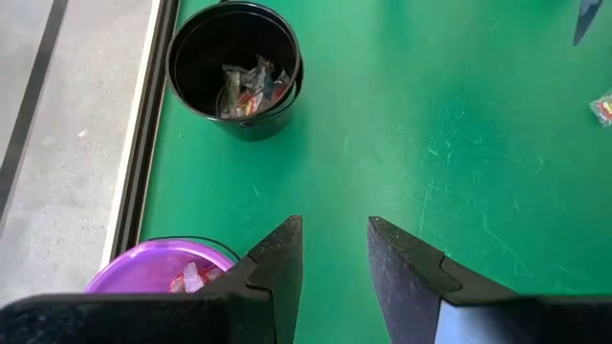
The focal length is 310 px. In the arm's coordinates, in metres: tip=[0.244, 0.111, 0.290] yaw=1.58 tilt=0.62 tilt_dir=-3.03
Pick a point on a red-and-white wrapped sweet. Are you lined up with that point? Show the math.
Red-and-white wrapped sweet: at (186, 280)
Where the gripper would land if lowered straight down: (335, 251)
Offset right in the picture ≈ -0.161 m
Offset up in the picture ≈ -0.033 m
Picture right, in the arm's axes = (cos(yaw), sin(yaw)) = (cos(1.58), sin(1.58)) = (-0.009, 1.000)
Picture up, in the arm's axes = (-sin(yaw), cos(yaw)) = (-1.000, -0.009)
Move = offset right × picture right + offset up × picture up = -0.161 × (-0.009, 1.000) + (-0.033) × (-1.000, -0.009) = (0.034, -0.161) m
New position = tip + move = (0.244, 0.111) + (0.034, -0.161) = (0.278, -0.050) m
Length of the move = √(0.034² + (-0.161)²) = 0.165 m
Lined up (within 0.02 m)? 0.165 ≥ 0.02, so no
